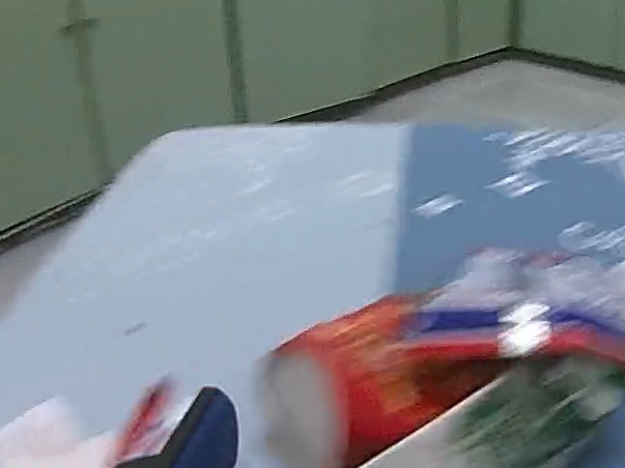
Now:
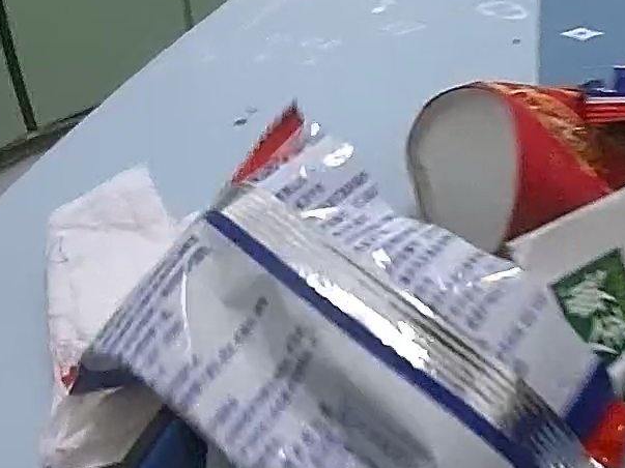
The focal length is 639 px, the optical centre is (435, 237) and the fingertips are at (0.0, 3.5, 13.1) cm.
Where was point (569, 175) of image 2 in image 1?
[387, 413]
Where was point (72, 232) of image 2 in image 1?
out of view
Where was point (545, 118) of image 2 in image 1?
[372, 353]
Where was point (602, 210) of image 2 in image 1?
[410, 445]
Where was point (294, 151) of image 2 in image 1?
[164, 419]
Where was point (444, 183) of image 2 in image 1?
[294, 412]
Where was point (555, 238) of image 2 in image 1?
out of view
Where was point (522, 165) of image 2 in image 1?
[347, 411]
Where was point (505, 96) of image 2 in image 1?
[332, 349]
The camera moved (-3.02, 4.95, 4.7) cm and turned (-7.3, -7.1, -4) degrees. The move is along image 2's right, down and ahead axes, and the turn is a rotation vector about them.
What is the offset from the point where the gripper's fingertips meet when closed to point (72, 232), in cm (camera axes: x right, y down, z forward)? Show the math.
In image 1: out of view, so can't triangulate
Estimated depth ≈ 17.9 cm
Right of the camera ≈ -11.5 cm
Down from the camera ≈ -0.2 cm
From the fingertips = (right, down, depth) − fingertips = (-11.5, -0.2, 17.9) − (0.0, 3.5, 13.1) = (-11.5, -3.7, 4.8) cm
Between the fingers? no
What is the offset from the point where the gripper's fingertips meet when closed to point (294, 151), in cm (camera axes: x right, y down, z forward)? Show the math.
In image 1: (164, 419)
Lens distortion: too large to triangulate
Estimated depth ≈ 13.6 cm
Right of the camera = (x − centre x) × depth ÷ focal length = (294 − 435) × 13.6 ÷ 639 = -3.0 cm
Down from the camera = (y − centre y) × depth ÷ focal length = (151 − 237) × 13.6 ÷ 639 = -1.8 cm
From the fingertips = (right, down, depth) − fingertips = (-3.0, -1.8, 13.6) − (0.0, 3.5, 13.1) = (-3.0, -5.3, 0.5) cm
Between the fingers? no
